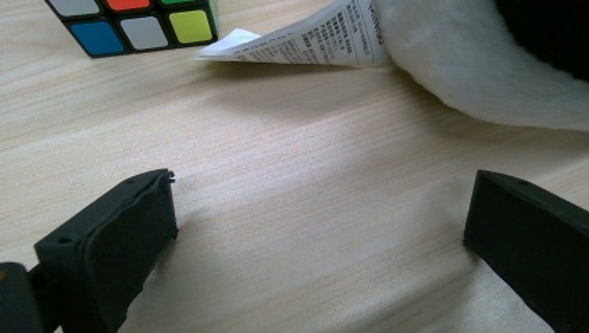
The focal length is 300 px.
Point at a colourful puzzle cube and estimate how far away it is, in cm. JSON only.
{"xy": [115, 27], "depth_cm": 11.8}
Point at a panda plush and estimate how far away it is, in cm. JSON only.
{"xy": [493, 52], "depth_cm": 7.4}
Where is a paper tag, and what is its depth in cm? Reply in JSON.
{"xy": [336, 38], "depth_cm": 10.7}
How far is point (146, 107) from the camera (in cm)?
11.9
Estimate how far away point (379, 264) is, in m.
0.093
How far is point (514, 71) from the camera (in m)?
0.073
